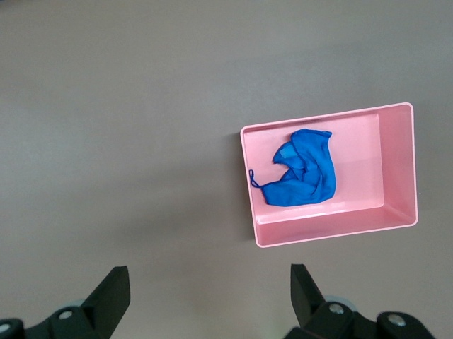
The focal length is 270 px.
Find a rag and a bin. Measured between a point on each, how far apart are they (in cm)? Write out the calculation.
Rag: at (304, 169), depth ≈ 60.4 cm
Bin: at (396, 170), depth ≈ 57.6 cm
Gap across the image ≈ 19.0 cm
Depth gap = 60.4 - 57.6 = 2.8 cm
Straight-line distance = √(gap across the image² + depth gap²) = √(19.0² + 2.8²) = 19.2 cm
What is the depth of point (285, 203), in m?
0.63
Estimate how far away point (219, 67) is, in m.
0.58
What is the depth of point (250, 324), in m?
0.69
